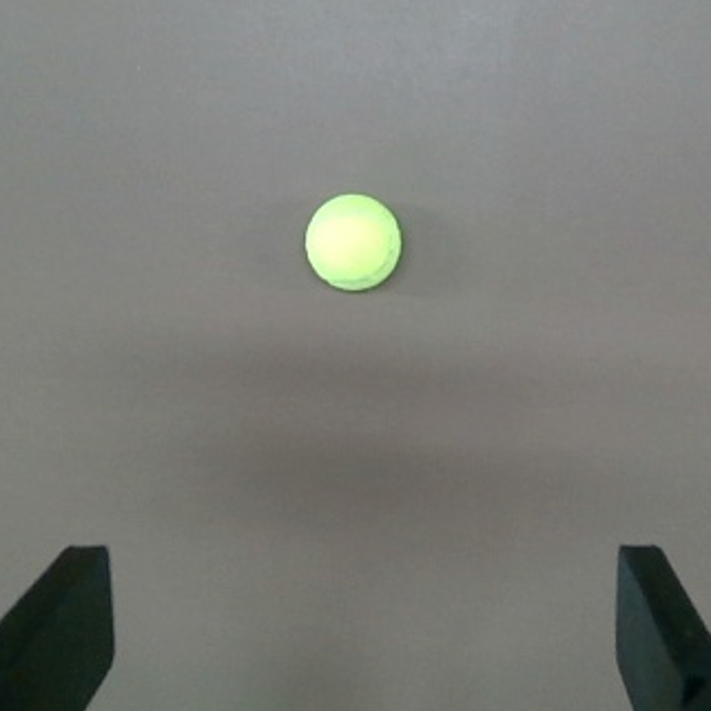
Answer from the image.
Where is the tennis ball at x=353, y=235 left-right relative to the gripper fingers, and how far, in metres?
left by 0.036 m
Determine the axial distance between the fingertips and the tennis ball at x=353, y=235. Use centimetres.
41.6 cm
